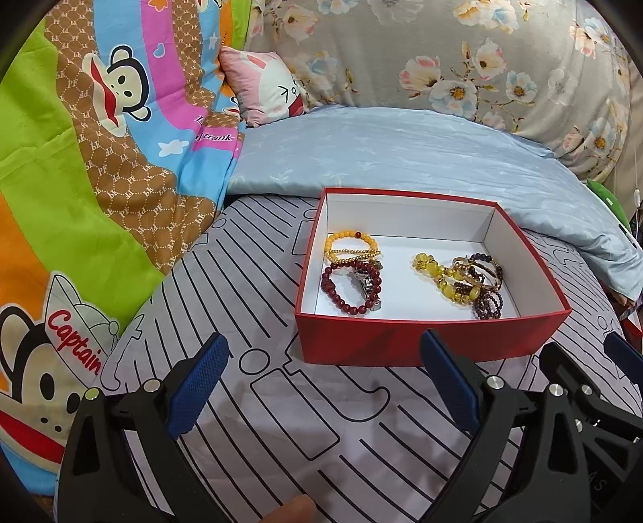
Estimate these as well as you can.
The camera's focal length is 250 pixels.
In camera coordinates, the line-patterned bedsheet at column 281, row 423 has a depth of 147 mm.
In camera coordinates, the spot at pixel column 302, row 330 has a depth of 152 mm.
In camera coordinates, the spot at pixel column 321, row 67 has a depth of 816 mm.
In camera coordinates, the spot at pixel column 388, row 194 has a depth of 274 mm.
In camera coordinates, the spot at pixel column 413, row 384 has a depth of 165 mm.
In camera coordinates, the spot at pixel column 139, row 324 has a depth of 206 mm.
